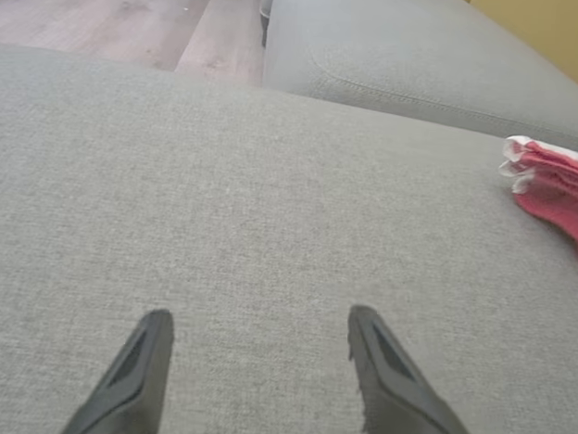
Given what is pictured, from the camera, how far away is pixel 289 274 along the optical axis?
0.220 m

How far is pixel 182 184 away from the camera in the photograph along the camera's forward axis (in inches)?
10.23

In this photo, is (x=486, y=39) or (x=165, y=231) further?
(x=486, y=39)

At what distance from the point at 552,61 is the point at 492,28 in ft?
0.508

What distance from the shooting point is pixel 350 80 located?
2.160 feet

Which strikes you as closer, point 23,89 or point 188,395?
point 188,395

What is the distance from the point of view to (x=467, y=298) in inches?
9.26

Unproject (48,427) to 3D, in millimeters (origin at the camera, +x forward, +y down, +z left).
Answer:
(140, 71, 82)

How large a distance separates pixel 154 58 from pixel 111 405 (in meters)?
1.567

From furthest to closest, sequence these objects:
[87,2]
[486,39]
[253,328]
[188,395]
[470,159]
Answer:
[87,2], [486,39], [470,159], [253,328], [188,395]

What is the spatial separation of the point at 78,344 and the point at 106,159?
0.134 m

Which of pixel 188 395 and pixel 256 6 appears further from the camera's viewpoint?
pixel 256 6

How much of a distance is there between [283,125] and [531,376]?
0.784 feet

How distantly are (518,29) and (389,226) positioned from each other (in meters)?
1.222

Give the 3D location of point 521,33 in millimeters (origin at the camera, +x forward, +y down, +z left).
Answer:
(1242, -459, -585)

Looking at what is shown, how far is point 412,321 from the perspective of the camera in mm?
214

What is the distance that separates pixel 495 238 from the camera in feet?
0.933

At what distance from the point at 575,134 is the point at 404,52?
27.7cm

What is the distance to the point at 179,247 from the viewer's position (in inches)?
8.60

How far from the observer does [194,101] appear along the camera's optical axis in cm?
36.3

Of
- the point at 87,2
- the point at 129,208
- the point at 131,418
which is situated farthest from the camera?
the point at 87,2

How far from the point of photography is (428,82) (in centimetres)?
68.1

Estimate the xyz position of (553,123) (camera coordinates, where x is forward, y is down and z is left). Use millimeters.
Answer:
(695, -132, -380)
